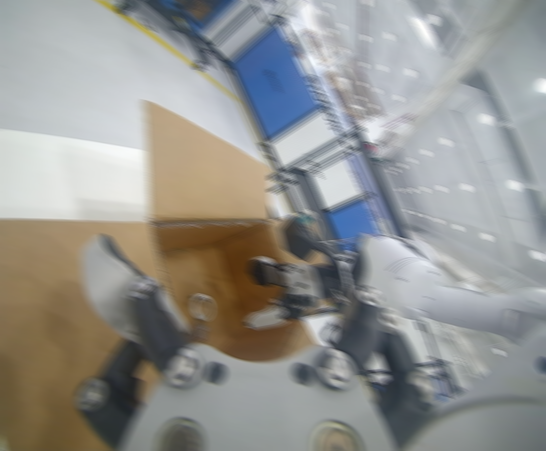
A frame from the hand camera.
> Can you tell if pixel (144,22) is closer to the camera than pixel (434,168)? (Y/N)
Y
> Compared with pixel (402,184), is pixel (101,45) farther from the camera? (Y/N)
N
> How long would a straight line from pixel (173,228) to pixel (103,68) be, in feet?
5.3 ft
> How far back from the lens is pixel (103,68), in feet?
3.9 ft
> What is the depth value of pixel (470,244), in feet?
15.0 ft
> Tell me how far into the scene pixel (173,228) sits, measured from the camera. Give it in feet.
0.8 ft
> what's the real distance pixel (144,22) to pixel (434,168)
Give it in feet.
20.0 ft
